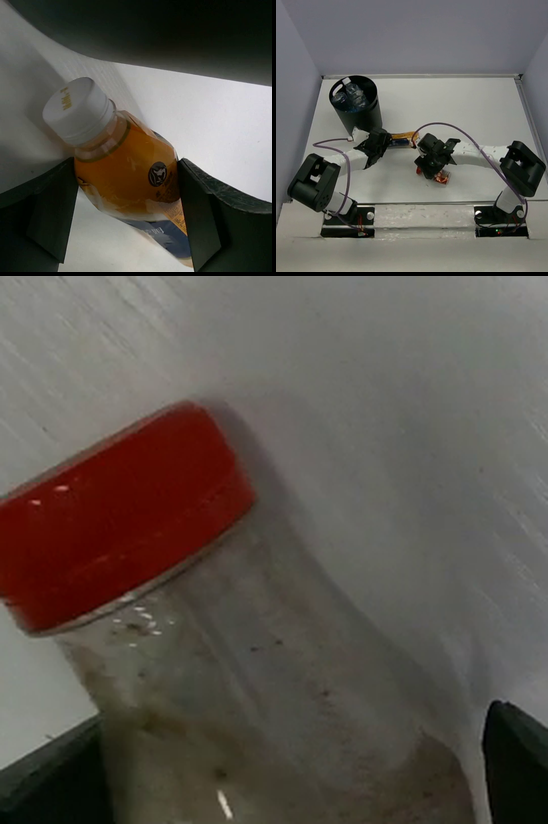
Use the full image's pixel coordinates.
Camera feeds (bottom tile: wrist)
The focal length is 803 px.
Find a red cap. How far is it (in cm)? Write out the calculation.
Position in the image: (110, 511)
Edge pixels: (77, 456), (148, 584)
Span in the image = √((148 - 77)² + (584 - 456)²) = 146 px
True span ≈ 1.9 cm
Distance from the camera = focal length · true span / span in the image = 803 · 1.9 / 146 = 10.4 cm
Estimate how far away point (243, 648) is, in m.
0.114
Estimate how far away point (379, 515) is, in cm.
14.1
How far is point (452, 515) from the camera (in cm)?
14.0
